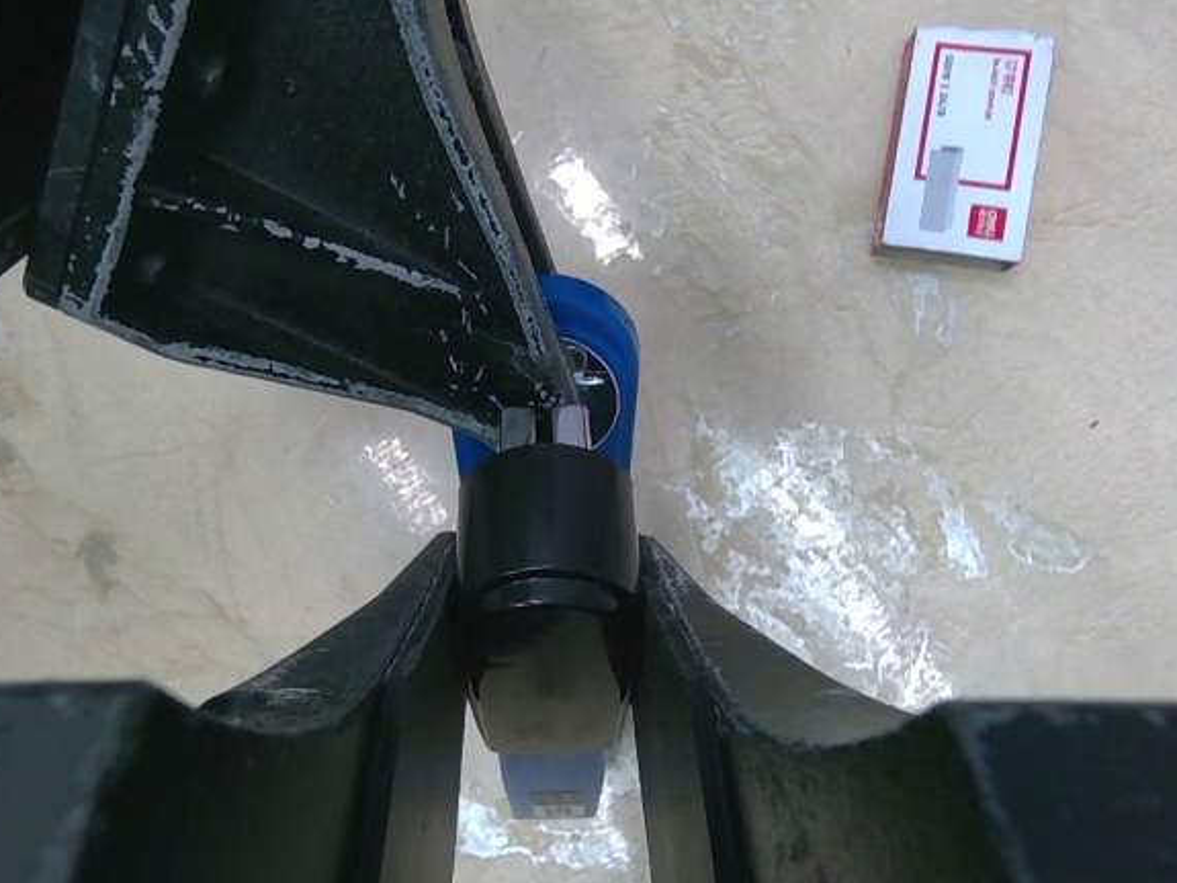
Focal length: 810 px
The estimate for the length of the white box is 0.07 metres.
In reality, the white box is 0.04 metres wide.
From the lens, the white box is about 0.23 metres away.
